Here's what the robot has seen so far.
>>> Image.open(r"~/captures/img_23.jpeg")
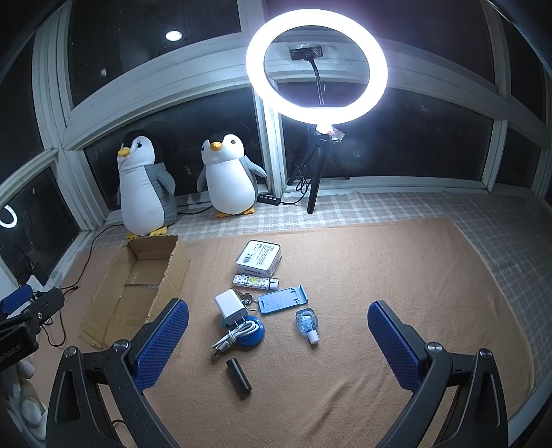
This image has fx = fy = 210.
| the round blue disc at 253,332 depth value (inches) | 11.2 |
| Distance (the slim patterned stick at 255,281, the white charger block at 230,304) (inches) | 2.9 |
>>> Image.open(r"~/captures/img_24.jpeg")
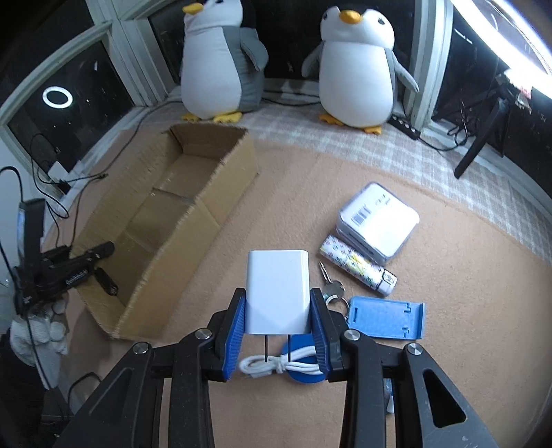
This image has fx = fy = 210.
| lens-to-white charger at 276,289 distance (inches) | 4.2 |
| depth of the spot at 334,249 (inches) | 7.9 |
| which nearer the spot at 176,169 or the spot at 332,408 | spot at 332,408 |
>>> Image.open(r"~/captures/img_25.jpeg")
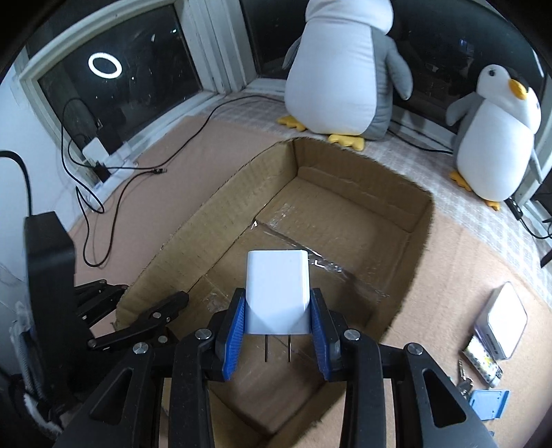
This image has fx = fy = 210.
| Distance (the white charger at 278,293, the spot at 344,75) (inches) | 11.0 |
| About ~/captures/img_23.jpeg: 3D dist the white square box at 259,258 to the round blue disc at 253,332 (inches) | 5.6 |
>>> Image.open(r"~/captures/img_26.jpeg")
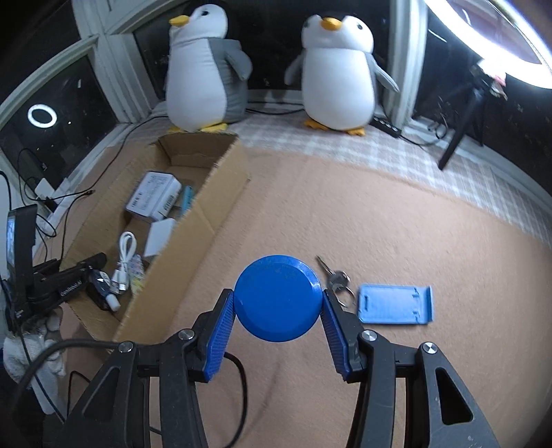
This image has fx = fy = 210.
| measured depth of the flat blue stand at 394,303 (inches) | 6.7 |
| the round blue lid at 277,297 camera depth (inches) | 4.1 |
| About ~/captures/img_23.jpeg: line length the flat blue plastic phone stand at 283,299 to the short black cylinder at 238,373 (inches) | 5.6 |
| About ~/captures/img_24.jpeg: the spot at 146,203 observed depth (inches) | 10.9 |
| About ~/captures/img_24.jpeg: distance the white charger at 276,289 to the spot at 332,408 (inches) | 5.5 |
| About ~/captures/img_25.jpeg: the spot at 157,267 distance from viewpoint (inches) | 6.4 |
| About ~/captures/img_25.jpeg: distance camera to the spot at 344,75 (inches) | 8.2 |
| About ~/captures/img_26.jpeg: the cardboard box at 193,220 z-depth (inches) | 7.2 |
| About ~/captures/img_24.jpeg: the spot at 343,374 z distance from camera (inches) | 2.4 |
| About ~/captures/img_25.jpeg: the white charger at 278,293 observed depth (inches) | 4.2 |
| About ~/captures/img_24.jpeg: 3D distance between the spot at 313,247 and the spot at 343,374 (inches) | 6.3 |
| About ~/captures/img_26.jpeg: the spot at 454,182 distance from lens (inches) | 9.6 |
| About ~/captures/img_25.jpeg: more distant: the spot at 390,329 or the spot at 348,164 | spot at 348,164 |
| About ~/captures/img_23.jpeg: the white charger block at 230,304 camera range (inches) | 12.0 |
